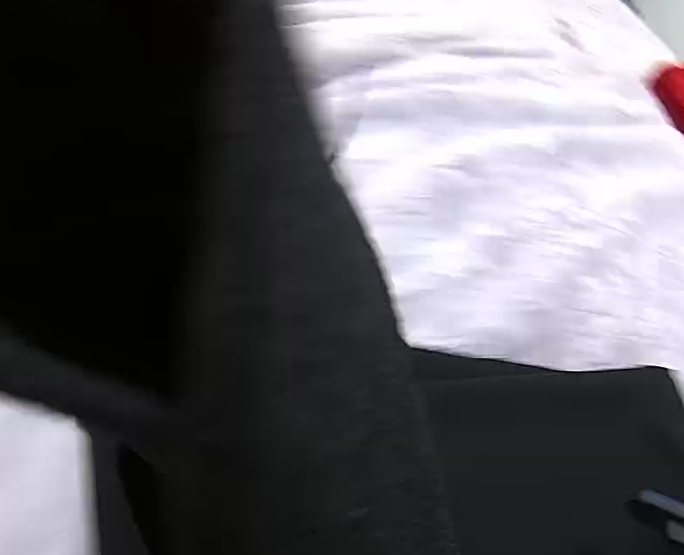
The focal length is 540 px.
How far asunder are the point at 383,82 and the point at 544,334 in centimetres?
27.3

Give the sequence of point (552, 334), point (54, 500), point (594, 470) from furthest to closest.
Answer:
point (552, 334) → point (594, 470) → point (54, 500)

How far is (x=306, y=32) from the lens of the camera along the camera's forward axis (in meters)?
0.480

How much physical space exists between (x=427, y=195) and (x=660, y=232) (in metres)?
0.260

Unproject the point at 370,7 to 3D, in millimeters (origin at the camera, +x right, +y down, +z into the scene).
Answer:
(28, -310, 562)

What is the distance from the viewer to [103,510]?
21.1 centimetres

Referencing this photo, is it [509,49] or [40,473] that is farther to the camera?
[509,49]

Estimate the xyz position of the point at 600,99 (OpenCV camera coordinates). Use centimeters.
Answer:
(30.0, -22.9, 57.7)

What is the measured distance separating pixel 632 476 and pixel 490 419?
0.102 metres

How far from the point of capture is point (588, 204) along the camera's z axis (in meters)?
0.453

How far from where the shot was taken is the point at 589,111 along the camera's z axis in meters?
0.548

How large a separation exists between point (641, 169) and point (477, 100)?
193 mm

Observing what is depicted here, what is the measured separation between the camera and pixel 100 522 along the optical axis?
208mm

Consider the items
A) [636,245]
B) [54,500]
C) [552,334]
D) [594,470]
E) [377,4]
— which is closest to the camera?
[54,500]

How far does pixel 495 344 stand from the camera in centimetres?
32.7

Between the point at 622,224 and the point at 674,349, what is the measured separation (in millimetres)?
129

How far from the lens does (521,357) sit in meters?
0.327

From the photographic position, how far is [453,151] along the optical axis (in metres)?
0.436

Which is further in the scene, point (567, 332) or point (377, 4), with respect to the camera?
point (377, 4)

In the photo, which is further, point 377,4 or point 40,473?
point 377,4

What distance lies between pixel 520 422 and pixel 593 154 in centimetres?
33.4

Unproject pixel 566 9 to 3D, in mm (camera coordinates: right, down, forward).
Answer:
(383, -505, 833)

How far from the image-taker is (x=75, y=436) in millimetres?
230
